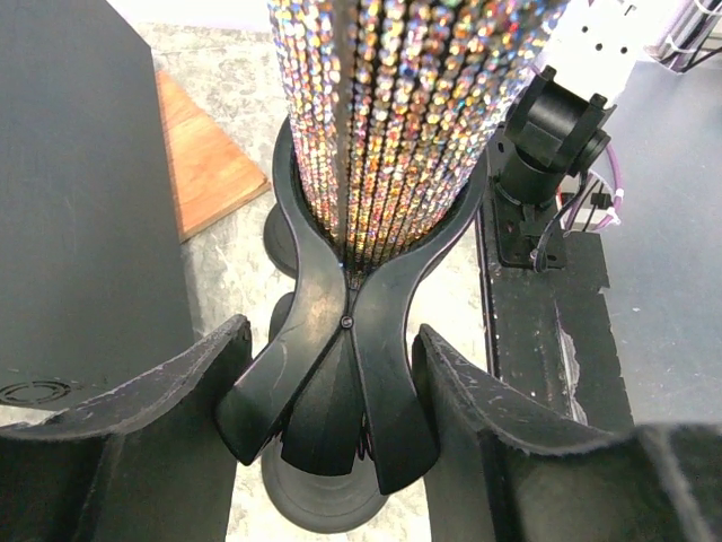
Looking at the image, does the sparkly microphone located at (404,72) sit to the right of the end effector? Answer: yes
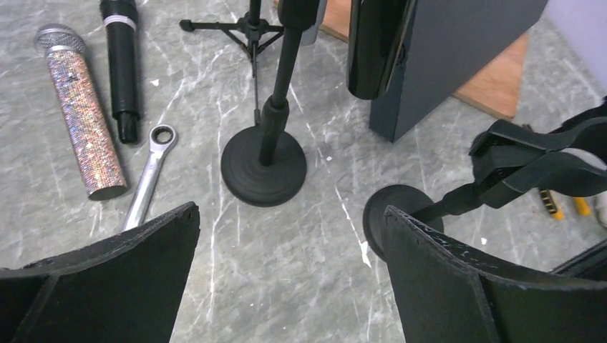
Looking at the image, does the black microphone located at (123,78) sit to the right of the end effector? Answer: no
